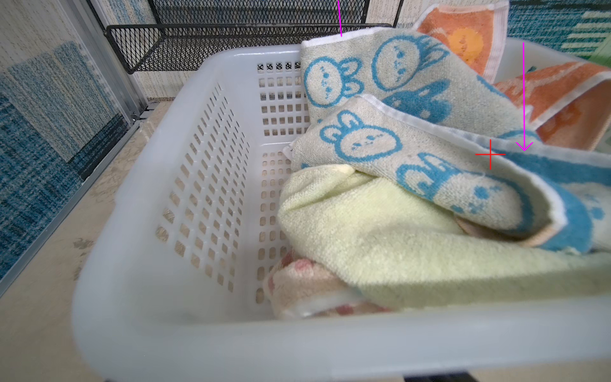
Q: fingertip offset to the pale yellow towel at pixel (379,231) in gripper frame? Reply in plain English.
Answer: To get to the pale yellow towel at pixel (379,231): 4.6 centimeters to the right, 1.8 centimeters up and 2.7 centimeters forward.
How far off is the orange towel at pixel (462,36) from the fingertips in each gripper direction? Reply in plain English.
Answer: That's 18.6 centimeters to the right, 11.7 centimeters up and 20.9 centimeters forward.
